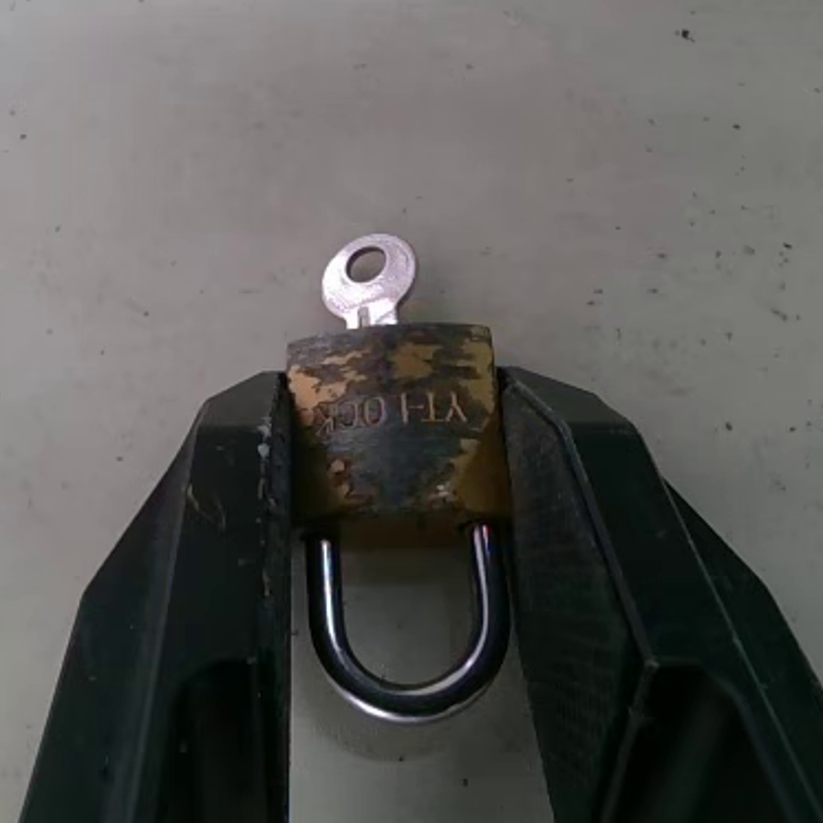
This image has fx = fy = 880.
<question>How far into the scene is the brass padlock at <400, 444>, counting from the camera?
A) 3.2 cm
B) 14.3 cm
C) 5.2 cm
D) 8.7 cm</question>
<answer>D</answer>
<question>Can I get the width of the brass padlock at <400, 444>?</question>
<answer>2.1 cm</answer>
